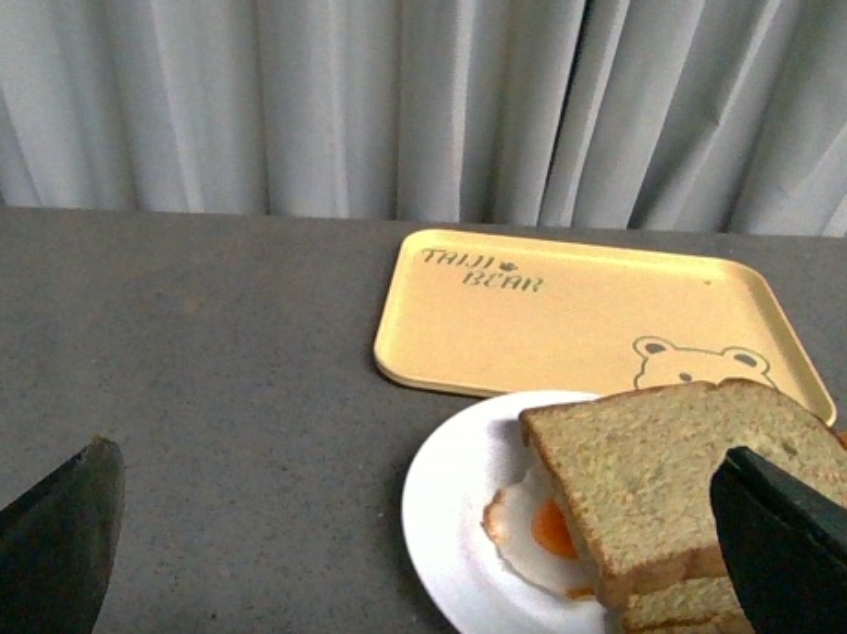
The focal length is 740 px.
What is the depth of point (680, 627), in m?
0.33
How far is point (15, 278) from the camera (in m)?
0.64
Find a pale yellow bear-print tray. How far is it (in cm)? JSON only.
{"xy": [491, 315], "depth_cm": 58.8}
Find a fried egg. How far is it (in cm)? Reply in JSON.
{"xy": [524, 526], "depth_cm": 39.3}
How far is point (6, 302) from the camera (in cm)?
60.8
